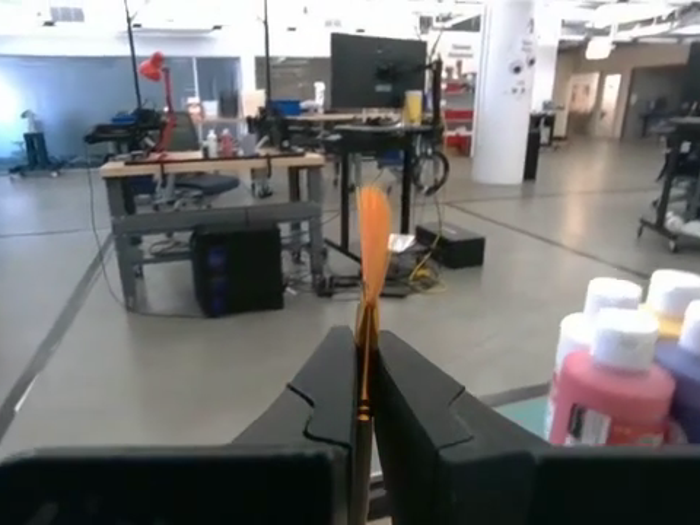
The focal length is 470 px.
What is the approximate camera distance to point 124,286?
2.58 metres

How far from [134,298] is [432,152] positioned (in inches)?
83.16

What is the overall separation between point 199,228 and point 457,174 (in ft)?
15.34

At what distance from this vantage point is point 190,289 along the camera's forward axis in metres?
2.90

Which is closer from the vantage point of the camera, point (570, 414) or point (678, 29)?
point (570, 414)

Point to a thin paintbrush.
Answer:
[366, 314]

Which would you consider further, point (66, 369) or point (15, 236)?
point (15, 236)

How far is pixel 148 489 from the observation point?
35 mm

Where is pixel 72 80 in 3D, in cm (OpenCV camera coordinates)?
(-319.6, -208.9, 519.8)

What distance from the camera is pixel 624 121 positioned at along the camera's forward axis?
6155mm

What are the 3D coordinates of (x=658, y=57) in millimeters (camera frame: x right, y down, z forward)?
(3684, -2457, 5900)

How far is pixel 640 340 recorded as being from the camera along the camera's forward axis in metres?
0.23

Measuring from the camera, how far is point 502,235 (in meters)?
4.00

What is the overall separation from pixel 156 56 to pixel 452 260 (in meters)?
2.19

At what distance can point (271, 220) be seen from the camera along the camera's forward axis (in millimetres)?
2603

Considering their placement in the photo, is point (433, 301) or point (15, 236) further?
point (15, 236)

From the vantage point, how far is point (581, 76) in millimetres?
6373

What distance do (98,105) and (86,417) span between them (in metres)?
4.77
